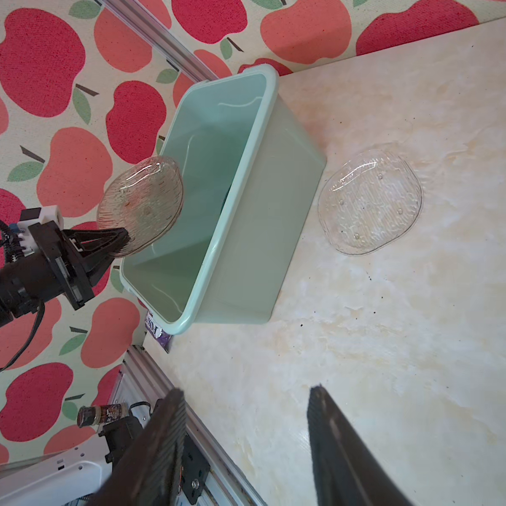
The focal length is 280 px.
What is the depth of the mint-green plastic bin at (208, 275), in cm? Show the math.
Real size ≈ 33.3 cm
Edges: (179, 333), (274, 71)
Size in the image = √((274 - 179)² + (333 - 71)²) = 279 px
Distance from the camera = focal length · real size / size in the image = 280 · 33.3 / 279 = 33.4 cm
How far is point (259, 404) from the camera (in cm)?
46.8
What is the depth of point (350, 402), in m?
0.38
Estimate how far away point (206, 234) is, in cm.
62.1
